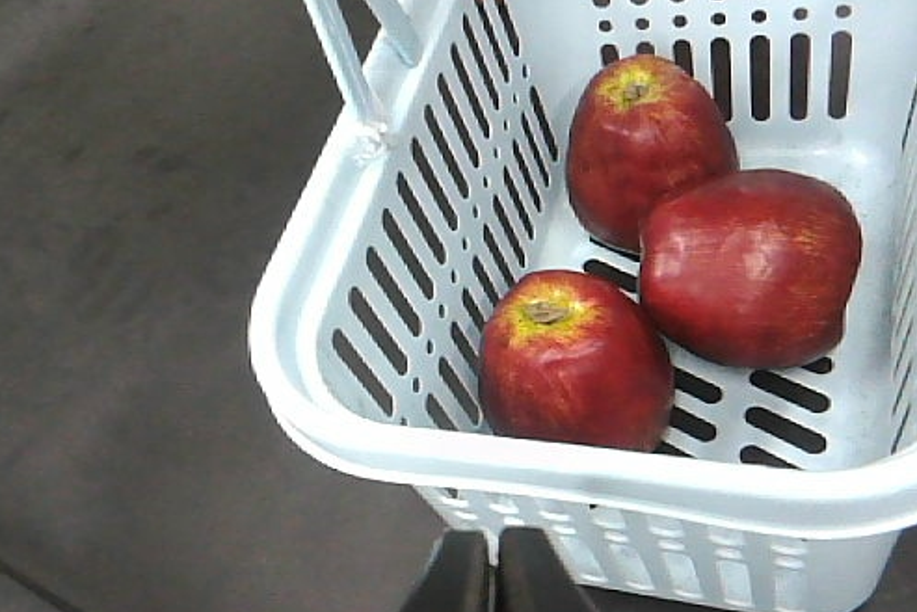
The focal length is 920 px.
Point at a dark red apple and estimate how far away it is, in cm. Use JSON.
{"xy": [752, 255], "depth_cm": 30.5}
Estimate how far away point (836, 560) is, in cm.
23.9
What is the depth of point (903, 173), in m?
0.388
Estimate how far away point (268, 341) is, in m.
0.248
